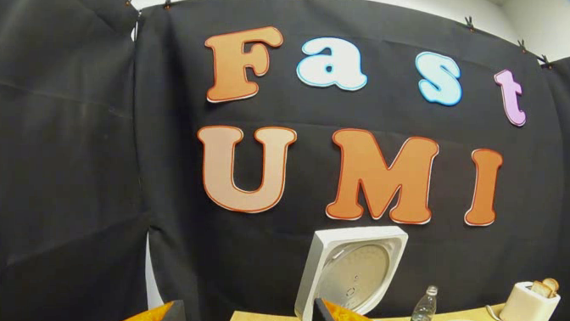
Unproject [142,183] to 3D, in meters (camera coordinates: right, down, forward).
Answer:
(-0.530, 0.085, 0.906)

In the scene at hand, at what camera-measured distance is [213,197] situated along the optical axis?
909 millimetres

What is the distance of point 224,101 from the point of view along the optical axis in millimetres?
905

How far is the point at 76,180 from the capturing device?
0.547 meters

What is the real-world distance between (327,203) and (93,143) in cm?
74.8

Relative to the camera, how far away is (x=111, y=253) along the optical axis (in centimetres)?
64.6

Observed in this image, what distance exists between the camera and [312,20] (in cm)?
90.6

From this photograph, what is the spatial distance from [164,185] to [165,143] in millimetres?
179

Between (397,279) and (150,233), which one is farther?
(150,233)

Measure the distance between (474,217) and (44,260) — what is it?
1312 mm

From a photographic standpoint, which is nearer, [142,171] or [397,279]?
[397,279]

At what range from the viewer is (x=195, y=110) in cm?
92.4

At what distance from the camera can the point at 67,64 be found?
52.1 centimetres

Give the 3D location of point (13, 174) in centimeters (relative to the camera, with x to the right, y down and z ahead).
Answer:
(-53.5, 0.7, 33.8)

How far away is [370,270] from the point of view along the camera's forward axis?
507mm

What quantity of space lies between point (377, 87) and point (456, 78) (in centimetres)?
36.4

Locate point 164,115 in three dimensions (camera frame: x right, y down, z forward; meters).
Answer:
(-0.440, -0.200, 0.932)

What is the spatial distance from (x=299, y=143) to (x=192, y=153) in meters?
0.389

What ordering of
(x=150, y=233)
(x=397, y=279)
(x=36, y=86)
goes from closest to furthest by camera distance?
(x=36, y=86), (x=397, y=279), (x=150, y=233)

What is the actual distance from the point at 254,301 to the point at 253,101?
0.830 m

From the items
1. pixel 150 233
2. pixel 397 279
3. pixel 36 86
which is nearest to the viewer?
pixel 36 86

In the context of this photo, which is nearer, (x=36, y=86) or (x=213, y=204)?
(x=36, y=86)

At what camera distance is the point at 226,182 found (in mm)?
900
